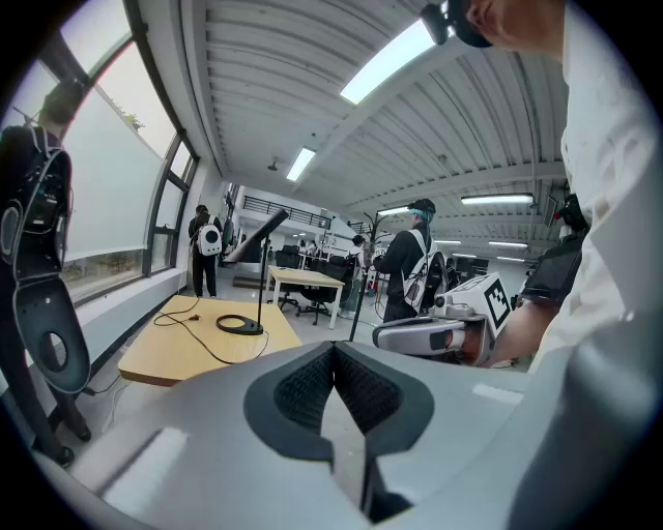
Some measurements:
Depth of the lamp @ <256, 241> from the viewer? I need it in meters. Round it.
approximately 0.6 m
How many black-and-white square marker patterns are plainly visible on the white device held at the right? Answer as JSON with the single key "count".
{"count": 1}
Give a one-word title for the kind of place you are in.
Workspace
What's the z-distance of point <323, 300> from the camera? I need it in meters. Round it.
approximately 2.4 m
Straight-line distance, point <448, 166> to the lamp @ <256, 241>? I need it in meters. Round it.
approximately 3.0 m
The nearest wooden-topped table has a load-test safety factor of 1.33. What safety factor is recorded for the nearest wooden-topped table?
A safety factor of 1.33
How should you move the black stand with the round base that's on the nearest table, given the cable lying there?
Lift it by its base, minding the cable.
